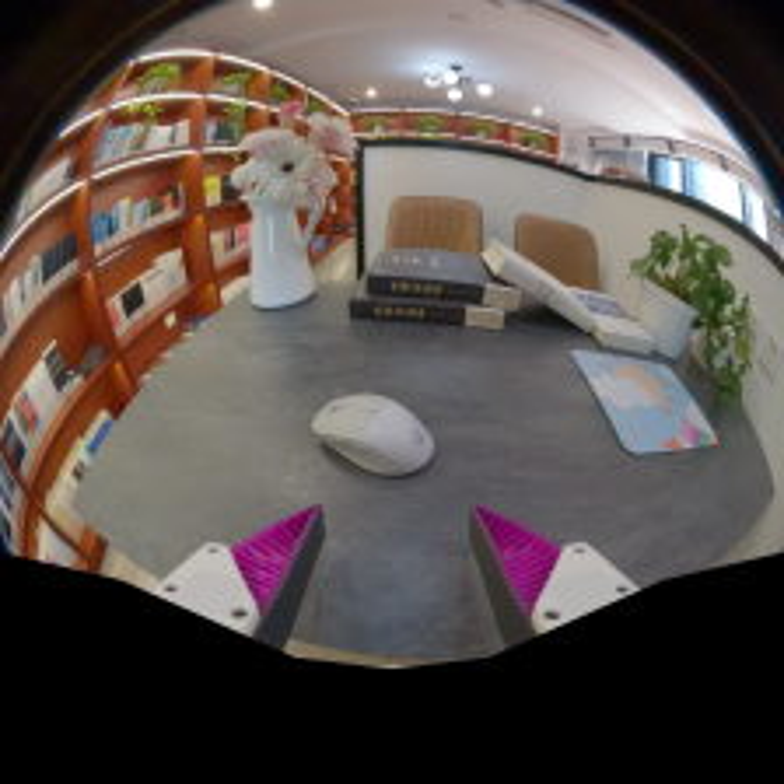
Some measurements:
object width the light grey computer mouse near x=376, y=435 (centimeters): 6.1
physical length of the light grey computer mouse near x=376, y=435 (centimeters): 9.8
